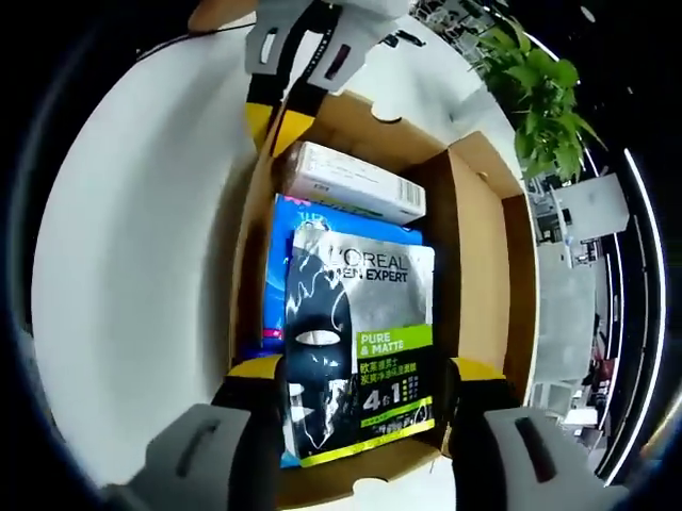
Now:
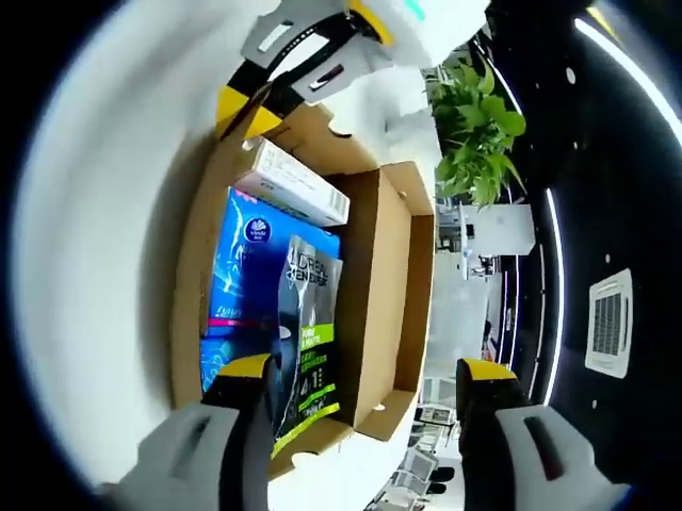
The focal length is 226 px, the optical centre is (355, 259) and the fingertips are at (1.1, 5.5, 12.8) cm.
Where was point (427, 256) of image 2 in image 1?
[527, 242]
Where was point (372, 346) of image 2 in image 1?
[471, 351]
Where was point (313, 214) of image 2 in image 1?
[386, 211]
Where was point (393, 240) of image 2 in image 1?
[483, 226]
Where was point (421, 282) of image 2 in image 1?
[525, 274]
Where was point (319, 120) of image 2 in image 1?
[359, 111]
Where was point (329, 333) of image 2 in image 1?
[423, 337]
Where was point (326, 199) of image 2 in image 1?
[394, 191]
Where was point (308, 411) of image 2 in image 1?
[382, 428]
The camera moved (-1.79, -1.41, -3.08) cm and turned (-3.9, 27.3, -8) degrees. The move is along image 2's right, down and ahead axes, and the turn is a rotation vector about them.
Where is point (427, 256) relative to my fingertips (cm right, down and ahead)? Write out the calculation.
Match in image 1: (527, 242)
Lens distortion: too large to triangulate
Depth by eye: about 35.7 cm
Right of the camera: about 11.8 cm
Down from the camera: about -0.6 cm
Offset = (right, down, depth) - fingertips = (11.8, -0.6, 35.7) - (1.1, 5.5, 12.8) = (10.7, -6.1, 22.9) cm
If I closed now, would that point be between the fingertips? no
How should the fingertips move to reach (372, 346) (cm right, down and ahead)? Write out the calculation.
Match in image 1: (471, 351)
Lens distortion: too large to triangulate
Depth by eye: about 23.2 cm
Right of the camera: about 1.8 cm
Down from the camera: about 9.4 cm
Offset = (right, down, depth) - fingertips = (1.8, 9.4, 23.2) - (1.1, 5.5, 12.8) = (0.7, 3.9, 10.4) cm
If I closed now, would that point be between the fingertips? no
